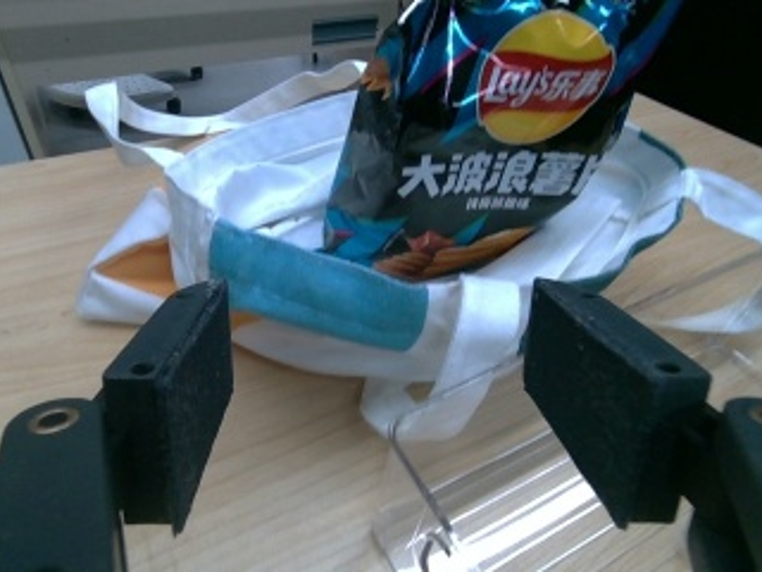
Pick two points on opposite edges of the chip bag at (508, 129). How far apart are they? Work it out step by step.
Physical size ≈ 12.1 cm
Edge pixels: (369, 63), (593, 169)
Size in the image = √((593 - 369)² + (169 - 63)²) = 248 px
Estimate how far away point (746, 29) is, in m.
1.160
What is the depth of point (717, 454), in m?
0.063
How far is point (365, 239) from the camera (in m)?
0.285
